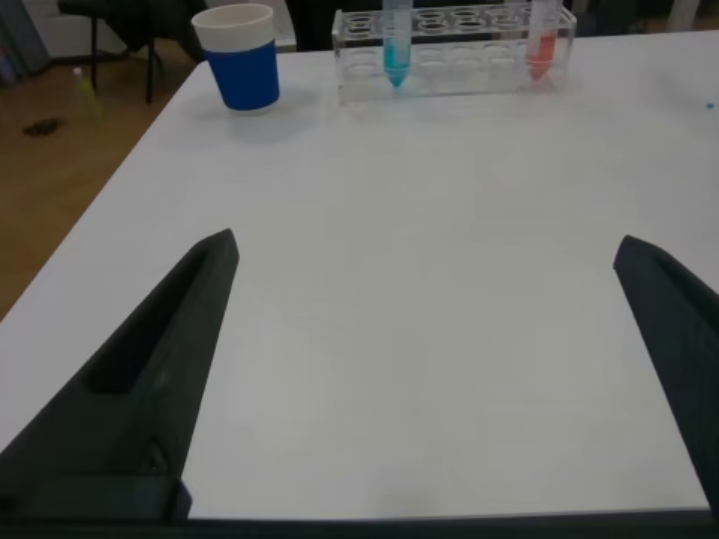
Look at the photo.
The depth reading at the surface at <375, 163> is 42 centimeters.
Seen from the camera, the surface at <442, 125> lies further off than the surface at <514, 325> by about 18 centimeters.
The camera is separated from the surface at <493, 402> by 25 centimeters.
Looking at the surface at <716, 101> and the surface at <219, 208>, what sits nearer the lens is the surface at <219, 208>.
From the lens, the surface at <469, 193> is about 38 centimeters away.
